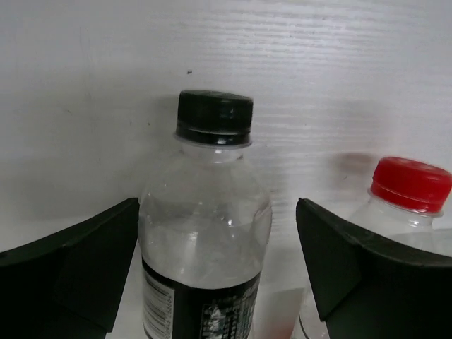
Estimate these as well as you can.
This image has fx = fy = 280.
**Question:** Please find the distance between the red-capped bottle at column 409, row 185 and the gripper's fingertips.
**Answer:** Approx. 0.092 m.

